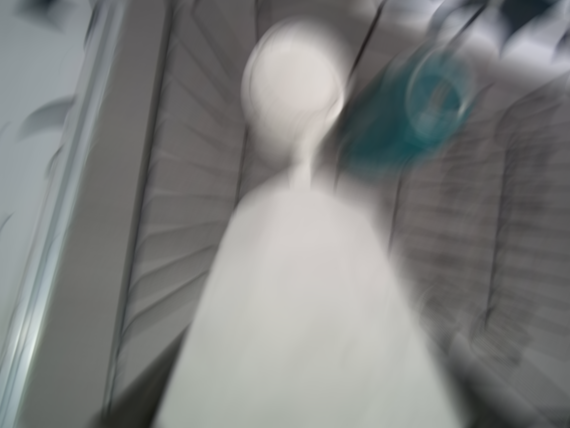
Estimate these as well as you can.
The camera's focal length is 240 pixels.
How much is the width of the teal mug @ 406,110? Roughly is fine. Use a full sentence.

The real width of the teal mug @ 406,110 is roughly 74 mm.

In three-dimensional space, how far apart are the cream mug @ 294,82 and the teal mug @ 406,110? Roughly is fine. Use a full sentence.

The distance of the cream mug @ 294,82 from the teal mug @ 406,110 is about 84 mm.

